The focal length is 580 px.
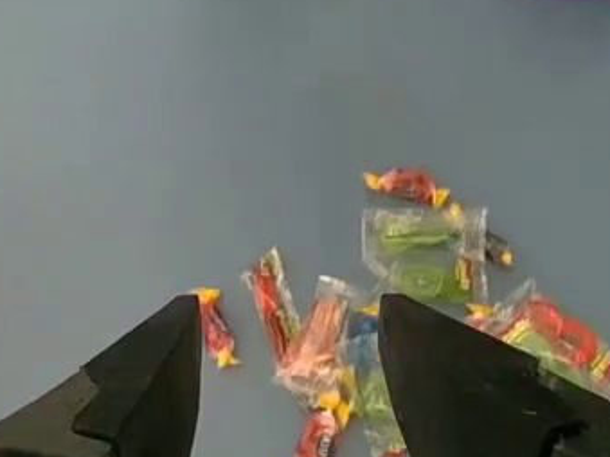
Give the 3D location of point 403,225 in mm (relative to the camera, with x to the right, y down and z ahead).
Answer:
(62, -2, 386)

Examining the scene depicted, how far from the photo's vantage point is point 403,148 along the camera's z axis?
0.427m

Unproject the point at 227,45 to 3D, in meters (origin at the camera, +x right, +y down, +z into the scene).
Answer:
(-0.066, -0.154, 0.487)

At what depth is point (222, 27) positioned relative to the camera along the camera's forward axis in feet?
1.639

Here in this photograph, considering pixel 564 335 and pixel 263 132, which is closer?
pixel 564 335

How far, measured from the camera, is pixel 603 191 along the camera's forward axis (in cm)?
40.6

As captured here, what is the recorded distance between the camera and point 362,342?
0.342m

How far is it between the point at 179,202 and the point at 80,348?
0.391ft

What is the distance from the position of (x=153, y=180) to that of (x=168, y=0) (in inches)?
8.06

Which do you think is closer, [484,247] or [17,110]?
[484,247]

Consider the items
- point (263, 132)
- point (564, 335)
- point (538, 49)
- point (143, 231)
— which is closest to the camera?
point (564, 335)

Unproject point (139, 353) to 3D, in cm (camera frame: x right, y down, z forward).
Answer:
(-2.3, 1.7, 7.8)

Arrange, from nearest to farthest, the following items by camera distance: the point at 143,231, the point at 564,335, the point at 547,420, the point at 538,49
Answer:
1. the point at 547,420
2. the point at 564,335
3. the point at 143,231
4. the point at 538,49

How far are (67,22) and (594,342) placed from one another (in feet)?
1.579

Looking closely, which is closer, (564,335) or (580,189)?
(564,335)

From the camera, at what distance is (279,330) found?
13.83 inches

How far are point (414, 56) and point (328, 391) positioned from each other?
0.281 metres

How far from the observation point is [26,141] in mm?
435

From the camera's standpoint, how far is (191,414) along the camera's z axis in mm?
94

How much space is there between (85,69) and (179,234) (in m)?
0.191

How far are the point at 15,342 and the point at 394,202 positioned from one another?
0.865 feet

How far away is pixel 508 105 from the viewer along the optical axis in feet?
1.470

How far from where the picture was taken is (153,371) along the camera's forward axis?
0.235ft
